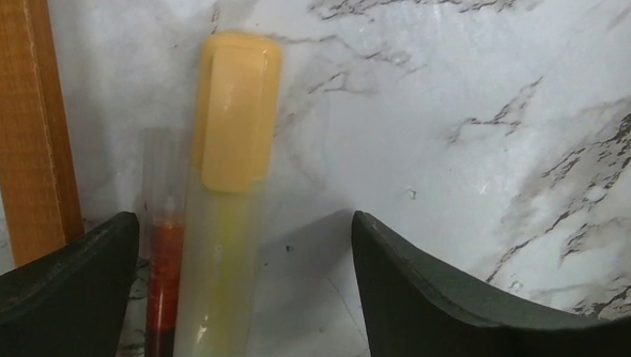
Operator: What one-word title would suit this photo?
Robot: Stationery
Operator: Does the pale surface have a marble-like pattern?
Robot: Yes, with dark veins.
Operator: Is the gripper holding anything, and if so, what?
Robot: The gripper doesn't appear to be holding anything; its dark fingers are open, with a highlighter and a thin red item lying between them.
Operator: Give an estimate of the distance between the spot at pixel (1,115) and the spot at pixel (411,258). Give it in inches.
Robot: 4.4 inches
Operator: What is the distance between the orange-capped highlighter at (226,222) and the thin red pen at (162,297), measured point to point? Give it in inches.
Robot: 1.3 inches
